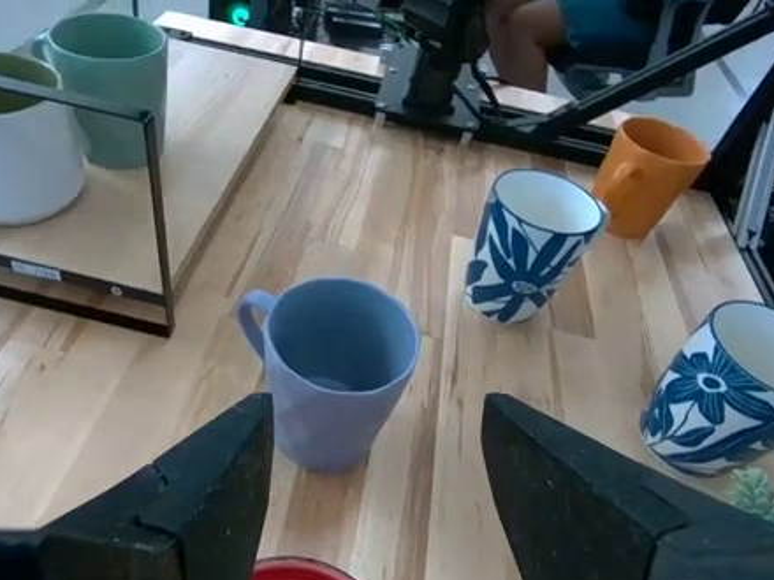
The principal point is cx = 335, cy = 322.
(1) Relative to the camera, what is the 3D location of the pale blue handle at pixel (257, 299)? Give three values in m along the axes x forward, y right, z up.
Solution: (0.350, -0.047, 0.013)
